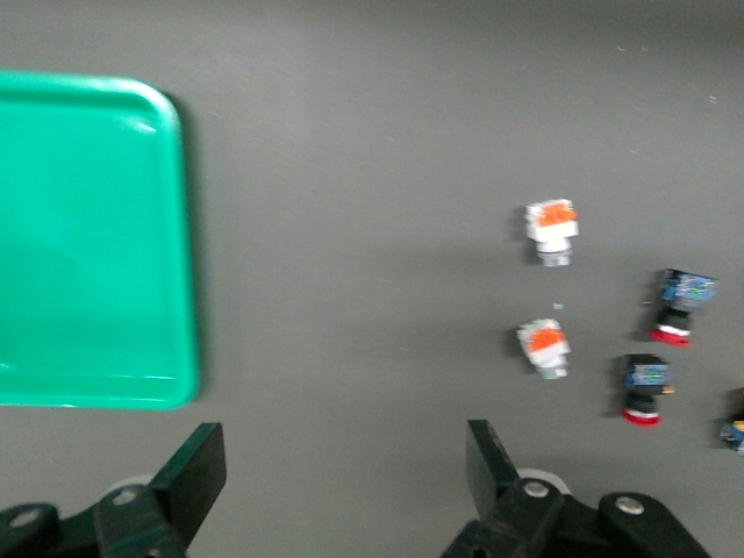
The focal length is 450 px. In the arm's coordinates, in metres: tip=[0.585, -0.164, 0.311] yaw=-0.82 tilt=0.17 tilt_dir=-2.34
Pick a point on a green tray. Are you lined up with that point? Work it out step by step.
Green tray: at (81, 231)
Where the gripper would land: (362, 266)
Error right in the image ≈ -0.288 m
Error up in the image ≈ 0.043 m
Image right, in the arm's axes = (cos(yaw), sin(yaw)) = (cos(-0.82), sin(-0.82)) = (0.682, -0.731)
Image up, in the arm's axes = (-sin(yaw), cos(yaw)) = (0.731, 0.682)
Move = error right × image right + error up × image up = -0.288 × (0.682, -0.731) + 0.043 × (0.731, 0.682) = (-0.165, 0.240) m
Goal = tip + move = (0.585, -0.164) + (-0.165, 0.240) = (0.420, 0.076) m
Distance to move = √((-0.165)² + 0.240²) = 0.291 m
Lined up (within 0.02 m)? 0.291 ≥ 0.02, so no
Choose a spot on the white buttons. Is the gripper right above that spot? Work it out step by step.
White buttons: at (543, 344)
Where the gripper would land: (362, 266)
Error right in the image ≈ 0.187 m
Error up in the image ≈ -0.080 m
Image right, in the arm's axes = (cos(yaw), sin(yaw)) = (cos(-0.82), sin(-0.82)) = (0.682, -0.731)
Image up, in the arm's axes = (-sin(yaw), cos(yaw)) = (0.731, 0.682)
Move = error right × image right + error up × image up = 0.187 × (0.682, -0.731) + (-0.080) × (0.731, 0.682) = (0.069, -0.191) m
Goal = tip + move = (0.585, -0.164) + (0.069, -0.191) = (0.654, -0.355) m
Distance to move = √(0.069² + (-0.191)²) = 0.203 m
Lined up (within 0.02 m)? 0.203 ≥ 0.02, so no
